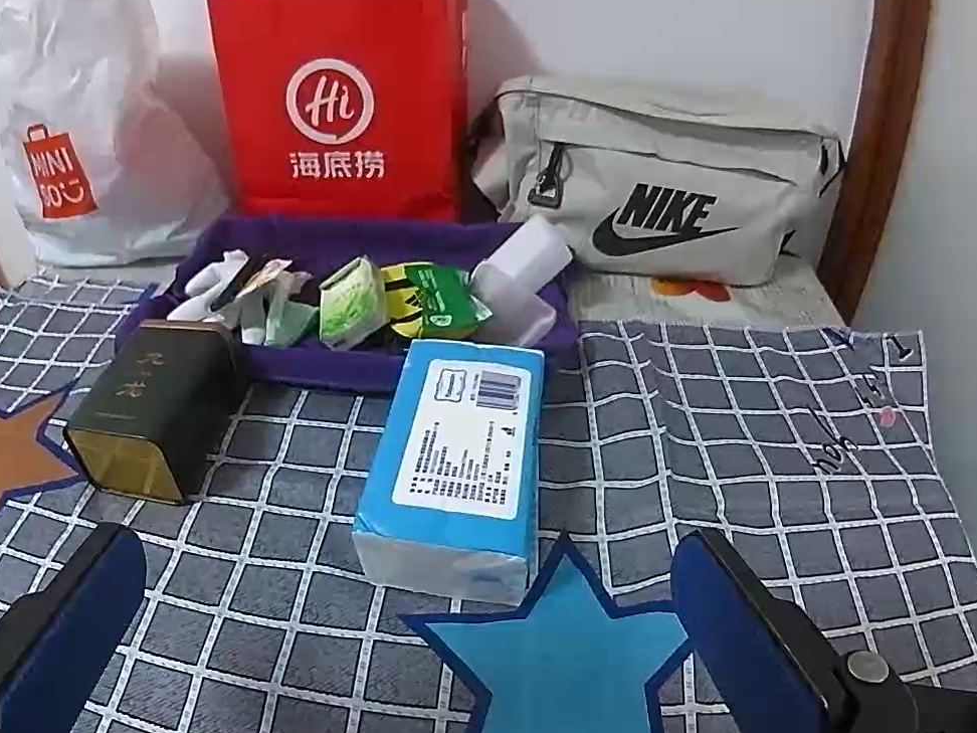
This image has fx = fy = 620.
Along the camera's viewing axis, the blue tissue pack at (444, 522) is 300 mm out.
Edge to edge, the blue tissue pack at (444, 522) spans 88 mm.
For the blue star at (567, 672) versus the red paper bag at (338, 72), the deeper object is the red paper bag.
